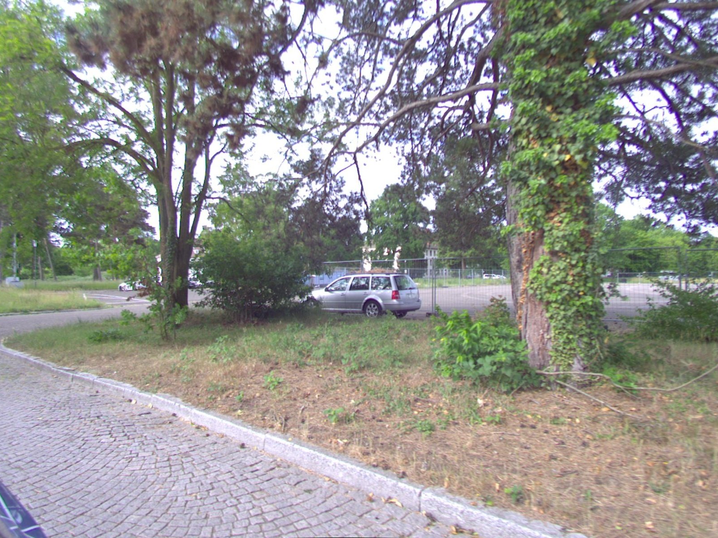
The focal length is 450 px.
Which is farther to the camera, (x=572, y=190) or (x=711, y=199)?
(x=711, y=199)

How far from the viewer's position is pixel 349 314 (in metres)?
14.4

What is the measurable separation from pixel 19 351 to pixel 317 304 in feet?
25.3

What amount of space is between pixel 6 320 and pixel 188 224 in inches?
390

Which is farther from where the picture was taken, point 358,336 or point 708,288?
point 708,288

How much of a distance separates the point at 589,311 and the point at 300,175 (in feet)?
30.3

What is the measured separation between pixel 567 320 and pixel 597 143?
1.58 meters

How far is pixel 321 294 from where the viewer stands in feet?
49.4

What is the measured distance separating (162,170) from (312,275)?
5.27m

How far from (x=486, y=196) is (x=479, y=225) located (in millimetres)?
1079

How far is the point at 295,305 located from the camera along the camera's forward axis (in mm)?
11862

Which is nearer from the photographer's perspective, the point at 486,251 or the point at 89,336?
the point at 89,336

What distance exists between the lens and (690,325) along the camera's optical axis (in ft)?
29.9

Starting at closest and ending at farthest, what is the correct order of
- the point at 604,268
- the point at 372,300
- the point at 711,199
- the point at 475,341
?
the point at 604,268, the point at 475,341, the point at 711,199, the point at 372,300

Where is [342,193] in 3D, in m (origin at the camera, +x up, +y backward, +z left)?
(1.86, -11.18, 0.42)

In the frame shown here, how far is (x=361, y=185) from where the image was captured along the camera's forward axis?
11437mm

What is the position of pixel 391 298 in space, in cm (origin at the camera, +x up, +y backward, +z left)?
(-86, -1328, -96)

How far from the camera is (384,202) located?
13.7 meters

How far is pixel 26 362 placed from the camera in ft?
26.6

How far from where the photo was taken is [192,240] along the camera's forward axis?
34.7 feet

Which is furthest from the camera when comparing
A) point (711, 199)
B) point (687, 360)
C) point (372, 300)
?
point (372, 300)

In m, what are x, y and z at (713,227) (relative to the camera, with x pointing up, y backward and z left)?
(1.05, -12.07, -9.37)

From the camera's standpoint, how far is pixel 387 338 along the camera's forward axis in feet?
28.0
